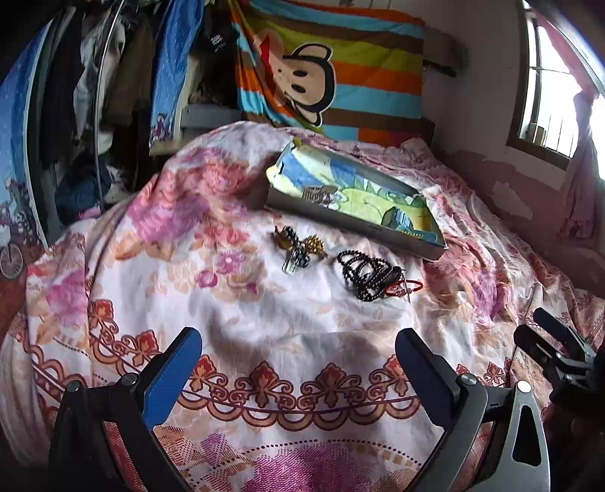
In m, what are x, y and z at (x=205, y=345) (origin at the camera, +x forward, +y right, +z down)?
(0.171, -0.076, 0.066)

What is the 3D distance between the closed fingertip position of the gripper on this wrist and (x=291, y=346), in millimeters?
51

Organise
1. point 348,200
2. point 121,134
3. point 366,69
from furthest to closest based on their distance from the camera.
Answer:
1. point 366,69
2. point 121,134
3. point 348,200

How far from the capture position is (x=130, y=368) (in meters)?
0.13

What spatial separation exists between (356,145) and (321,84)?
54.8 cm

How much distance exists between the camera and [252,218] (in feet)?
1.05

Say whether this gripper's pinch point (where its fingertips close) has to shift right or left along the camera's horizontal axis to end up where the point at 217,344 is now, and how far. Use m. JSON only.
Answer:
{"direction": "left", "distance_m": 0.065}

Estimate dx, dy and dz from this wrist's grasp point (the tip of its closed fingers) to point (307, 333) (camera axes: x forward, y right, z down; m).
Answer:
(0.055, 0.007, 0.023)

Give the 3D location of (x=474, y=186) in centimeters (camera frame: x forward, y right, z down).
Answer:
(118.9, 119.6, -53.0)

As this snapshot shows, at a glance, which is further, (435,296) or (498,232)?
(498,232)

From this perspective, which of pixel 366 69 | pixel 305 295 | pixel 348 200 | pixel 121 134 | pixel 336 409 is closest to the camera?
pixel 336 409

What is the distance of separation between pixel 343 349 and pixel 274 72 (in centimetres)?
168.3

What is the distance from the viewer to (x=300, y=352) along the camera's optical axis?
6.66 inches

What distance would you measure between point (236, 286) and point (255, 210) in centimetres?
17.0

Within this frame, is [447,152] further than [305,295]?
Yes

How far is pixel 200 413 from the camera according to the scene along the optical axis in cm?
12.3

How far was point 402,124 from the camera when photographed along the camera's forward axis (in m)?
1.46

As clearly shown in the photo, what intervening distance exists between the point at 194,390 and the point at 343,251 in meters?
0.25

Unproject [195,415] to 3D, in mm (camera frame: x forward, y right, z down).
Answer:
(119, -69, 101)

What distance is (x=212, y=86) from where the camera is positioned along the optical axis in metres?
1.09

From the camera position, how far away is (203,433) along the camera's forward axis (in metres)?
0.11

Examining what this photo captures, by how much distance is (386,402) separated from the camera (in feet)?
0.41

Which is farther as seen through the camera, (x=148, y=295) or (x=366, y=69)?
(x=366, y=69)

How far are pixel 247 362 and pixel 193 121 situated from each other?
1502 millimetres

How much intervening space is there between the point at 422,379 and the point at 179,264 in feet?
0.72

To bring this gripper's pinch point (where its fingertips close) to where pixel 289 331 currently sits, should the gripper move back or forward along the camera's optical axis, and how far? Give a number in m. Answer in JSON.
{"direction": "forward", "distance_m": 0.066}

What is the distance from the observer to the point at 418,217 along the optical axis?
0.48 m
